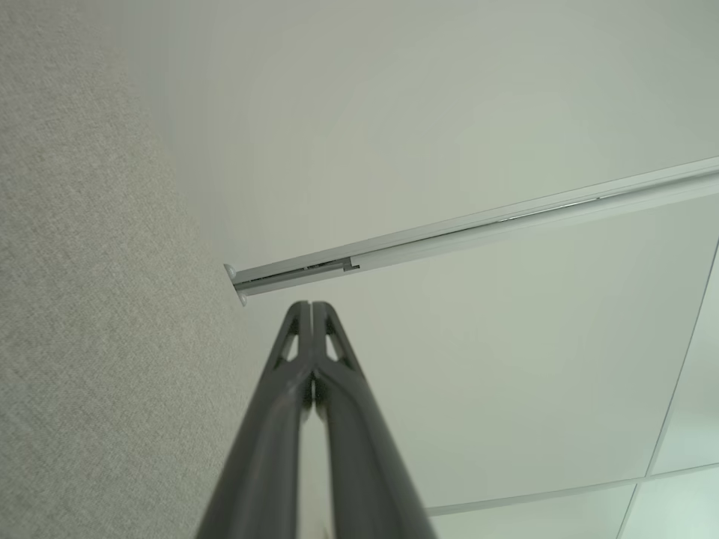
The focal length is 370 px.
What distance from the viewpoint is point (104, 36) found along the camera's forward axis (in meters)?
0.29

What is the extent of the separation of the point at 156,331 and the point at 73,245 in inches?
3.15

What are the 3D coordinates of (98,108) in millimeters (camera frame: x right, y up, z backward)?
(-188, 117, -248)

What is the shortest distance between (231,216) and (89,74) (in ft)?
1.58

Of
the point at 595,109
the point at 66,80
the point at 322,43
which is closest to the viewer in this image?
the point at 66,80

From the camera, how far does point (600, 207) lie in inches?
30.49

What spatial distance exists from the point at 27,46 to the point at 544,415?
1271 millimetres

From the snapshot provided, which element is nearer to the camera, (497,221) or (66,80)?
(66,80)

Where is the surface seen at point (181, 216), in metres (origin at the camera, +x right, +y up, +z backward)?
(-0.171, 0.051, -0.340)

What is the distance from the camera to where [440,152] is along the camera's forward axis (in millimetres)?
710

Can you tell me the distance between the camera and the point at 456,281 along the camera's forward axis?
0.85 metres

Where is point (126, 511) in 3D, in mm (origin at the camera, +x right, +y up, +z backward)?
(-122, -128, -172)

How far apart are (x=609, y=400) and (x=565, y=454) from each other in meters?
0.24

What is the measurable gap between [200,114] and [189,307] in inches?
18.83

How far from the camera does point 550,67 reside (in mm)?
655

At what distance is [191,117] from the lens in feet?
2.08

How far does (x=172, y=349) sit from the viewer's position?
0.25 m

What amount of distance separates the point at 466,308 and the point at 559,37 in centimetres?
53.7

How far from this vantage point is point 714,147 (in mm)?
741

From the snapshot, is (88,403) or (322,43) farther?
(322,43)

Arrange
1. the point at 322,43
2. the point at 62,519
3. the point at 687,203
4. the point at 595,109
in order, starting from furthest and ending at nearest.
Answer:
the point at 687,203, the point at 595,109, the point at 322,43, the point at 62,519

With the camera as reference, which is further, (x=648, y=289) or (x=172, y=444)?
(x=648, y=289)

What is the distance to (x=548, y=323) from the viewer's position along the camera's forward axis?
92.4 cm
